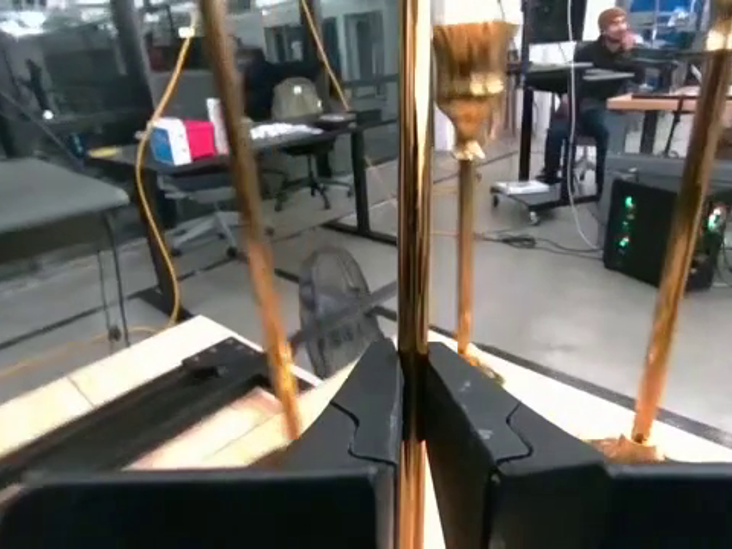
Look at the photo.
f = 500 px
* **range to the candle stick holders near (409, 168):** 0.1 m
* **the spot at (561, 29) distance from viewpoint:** 3.2 m
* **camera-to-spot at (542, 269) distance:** 2.8 m
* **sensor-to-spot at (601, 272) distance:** 2.7 m
